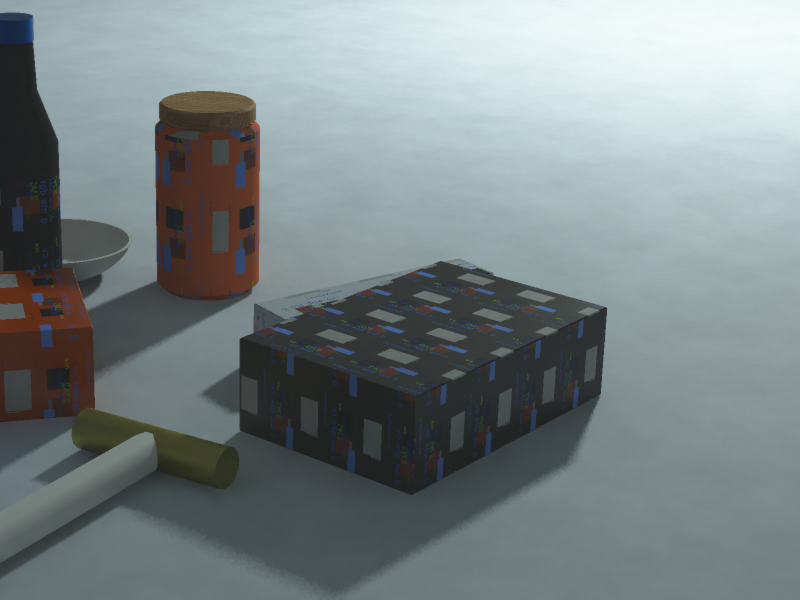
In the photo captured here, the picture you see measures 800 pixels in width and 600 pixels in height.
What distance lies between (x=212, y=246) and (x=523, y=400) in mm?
332

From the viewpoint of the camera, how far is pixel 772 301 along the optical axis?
4.832 ft

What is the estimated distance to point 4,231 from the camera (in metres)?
1.328

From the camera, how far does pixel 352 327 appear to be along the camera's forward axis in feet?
3.935

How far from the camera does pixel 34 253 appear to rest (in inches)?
52.66

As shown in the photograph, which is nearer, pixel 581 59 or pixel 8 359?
pixel 8 359

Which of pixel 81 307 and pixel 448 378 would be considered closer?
pixel 448 378

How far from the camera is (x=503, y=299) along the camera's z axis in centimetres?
126.0

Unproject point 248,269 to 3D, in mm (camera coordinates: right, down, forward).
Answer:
(-120, -24, 1435)

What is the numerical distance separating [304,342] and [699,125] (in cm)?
95.7

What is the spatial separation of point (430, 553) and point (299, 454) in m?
0.154

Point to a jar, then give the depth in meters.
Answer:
[207, 195], 1.395 meters

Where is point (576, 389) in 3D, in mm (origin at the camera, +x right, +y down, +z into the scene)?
(121, 62, 1246)

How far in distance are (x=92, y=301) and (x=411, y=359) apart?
37.0 centimetres

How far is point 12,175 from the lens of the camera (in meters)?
1.313

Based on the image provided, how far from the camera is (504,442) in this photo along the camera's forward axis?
118.7cm

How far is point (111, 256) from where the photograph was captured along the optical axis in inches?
56.73

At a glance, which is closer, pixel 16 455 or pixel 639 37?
pixel 16 455
